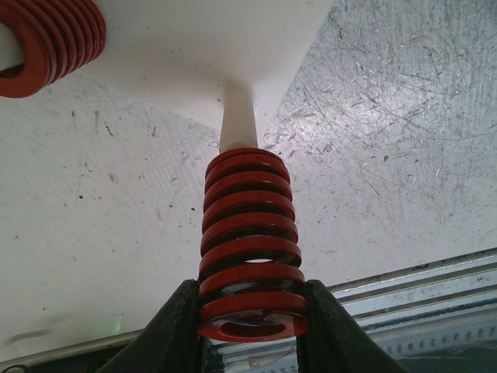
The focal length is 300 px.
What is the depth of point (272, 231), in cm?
9.3
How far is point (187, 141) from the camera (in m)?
0.179
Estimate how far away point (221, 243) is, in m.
0.093
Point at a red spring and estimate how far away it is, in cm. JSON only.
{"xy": [251, 279], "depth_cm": 8.0}
